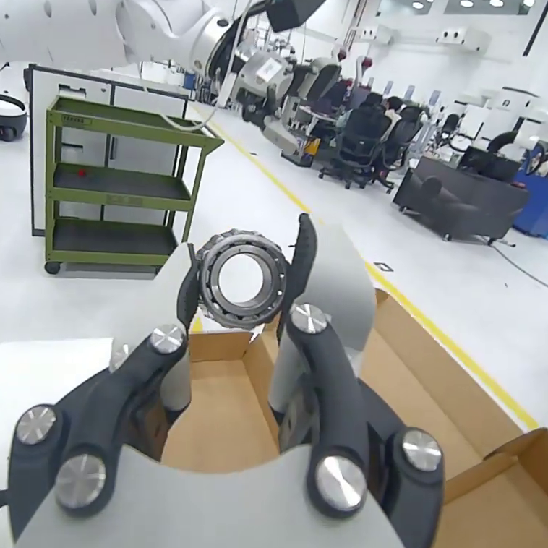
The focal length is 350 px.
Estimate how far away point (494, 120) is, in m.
2.903
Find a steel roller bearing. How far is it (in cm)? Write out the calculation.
Position in the image: (258, 310)
Endpoints: (242, 230), (242, 328)
Apparent size = 328 - 230 = 98 px
True size ~ 3.4 cm
Distance = focal length * true size / apparent size = 350 * 3.4 / 98 = 12.1 cm
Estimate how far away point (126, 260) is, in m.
1.613
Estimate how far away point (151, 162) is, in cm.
170.6
